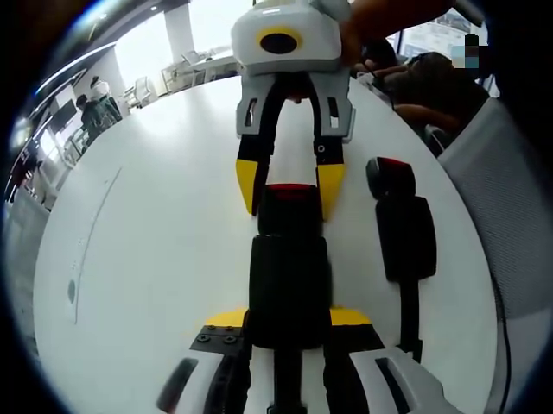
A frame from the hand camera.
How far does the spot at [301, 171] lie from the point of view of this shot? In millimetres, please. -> The spot at [301, 171] sits about 193mm away.
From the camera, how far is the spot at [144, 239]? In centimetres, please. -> Estimated at 16cm.
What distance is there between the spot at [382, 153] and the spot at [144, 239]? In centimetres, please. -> Estimated: 31cm.
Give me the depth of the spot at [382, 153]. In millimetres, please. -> About 211mm from the camera.
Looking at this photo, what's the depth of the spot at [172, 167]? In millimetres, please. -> Maybe 212mm.
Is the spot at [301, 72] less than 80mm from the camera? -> No
